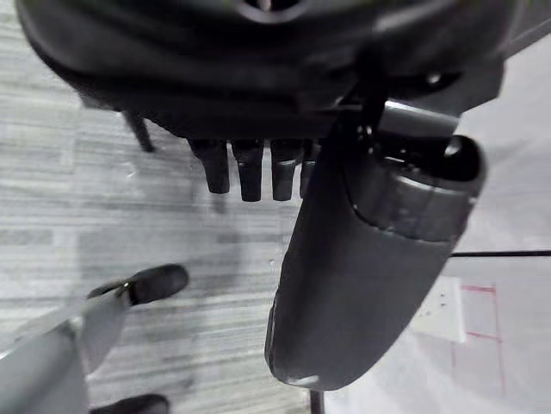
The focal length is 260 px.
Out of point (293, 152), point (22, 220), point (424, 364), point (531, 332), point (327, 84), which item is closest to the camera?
point (327, 84)

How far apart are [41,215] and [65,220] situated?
0.046m

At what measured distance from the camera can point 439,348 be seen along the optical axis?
0.409 m

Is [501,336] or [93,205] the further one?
[93,205]

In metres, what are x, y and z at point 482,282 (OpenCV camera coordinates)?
(0.268, 0.090, 0.354)

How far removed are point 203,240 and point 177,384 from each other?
0.334 m

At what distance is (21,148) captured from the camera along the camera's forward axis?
21.43 inches

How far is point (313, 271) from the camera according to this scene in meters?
0.069

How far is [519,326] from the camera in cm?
31.0

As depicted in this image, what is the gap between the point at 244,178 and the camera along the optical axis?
0.160 meters

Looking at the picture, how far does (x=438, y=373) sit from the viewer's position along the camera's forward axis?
1.338ft

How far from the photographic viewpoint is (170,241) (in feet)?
2.039

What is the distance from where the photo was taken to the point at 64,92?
579 mm

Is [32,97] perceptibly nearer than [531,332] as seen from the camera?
No

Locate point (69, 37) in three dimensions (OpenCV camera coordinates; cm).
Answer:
(-3.8, -3.1, 4.4)

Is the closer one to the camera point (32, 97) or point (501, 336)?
point (501, 336)

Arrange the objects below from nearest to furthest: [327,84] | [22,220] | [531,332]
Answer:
[327,84] → [531,332] → [22,220]

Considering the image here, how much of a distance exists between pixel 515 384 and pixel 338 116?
0.431 metres

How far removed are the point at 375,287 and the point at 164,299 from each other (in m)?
0.649

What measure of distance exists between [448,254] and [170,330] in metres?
0.674

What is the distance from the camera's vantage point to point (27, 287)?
52.7cm

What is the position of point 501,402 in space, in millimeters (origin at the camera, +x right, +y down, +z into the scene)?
(273, 236, 322)

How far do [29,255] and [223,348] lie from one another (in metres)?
0.464
